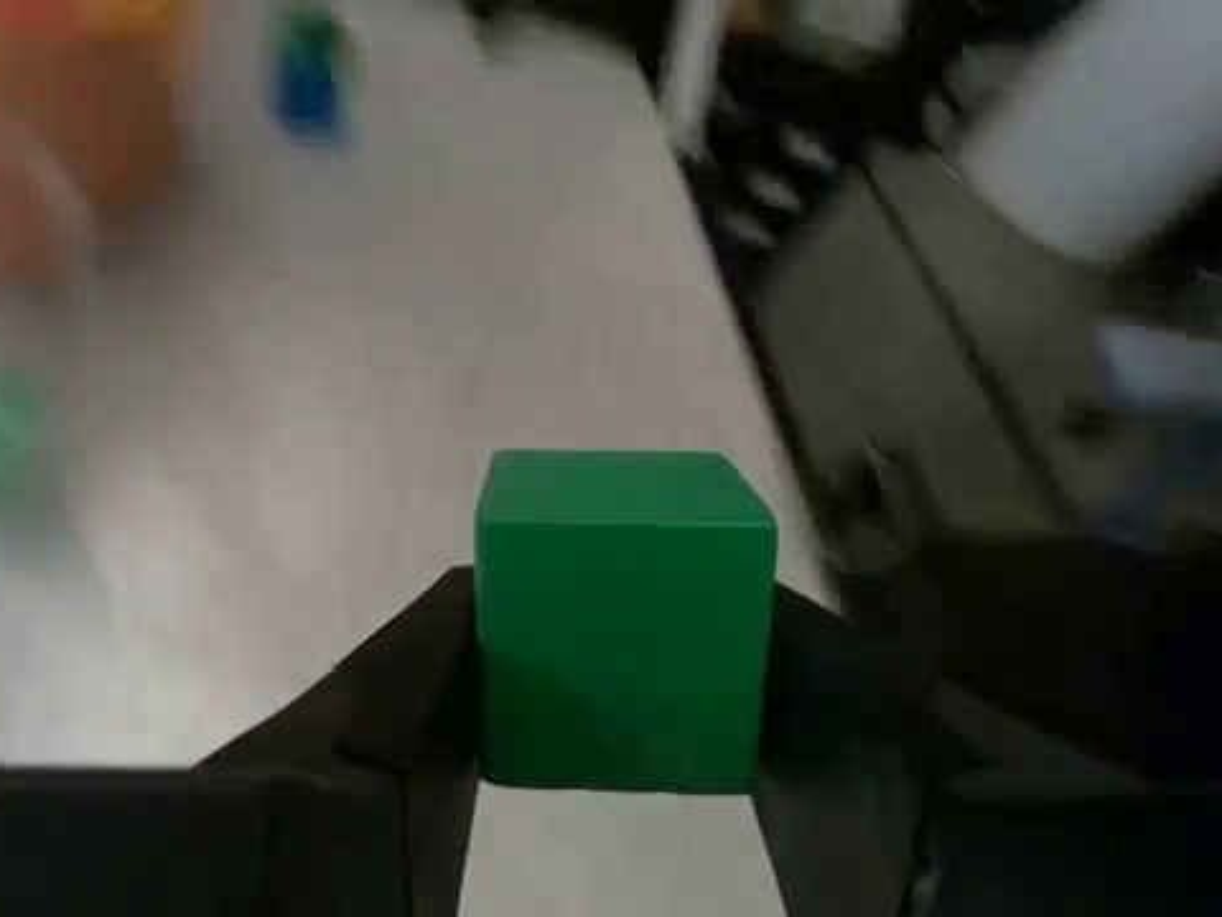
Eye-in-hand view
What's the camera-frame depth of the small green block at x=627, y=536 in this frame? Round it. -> 8 centimetres
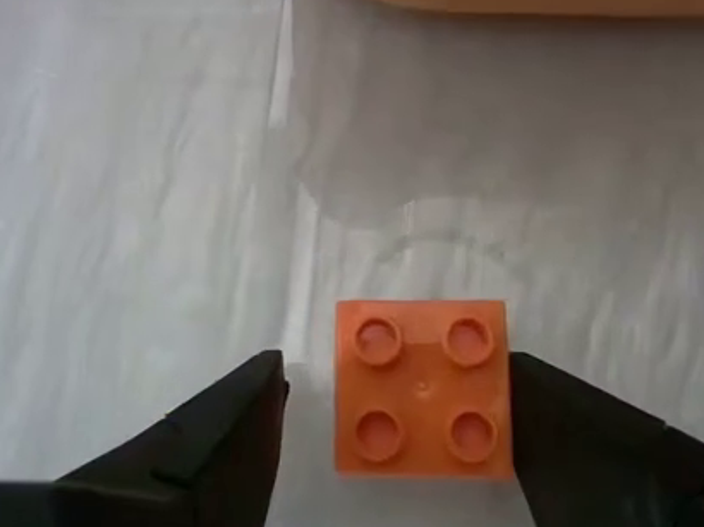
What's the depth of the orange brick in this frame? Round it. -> 10 centimetres
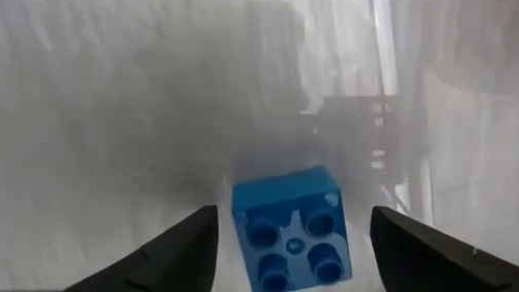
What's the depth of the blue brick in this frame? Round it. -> 10 centimetres
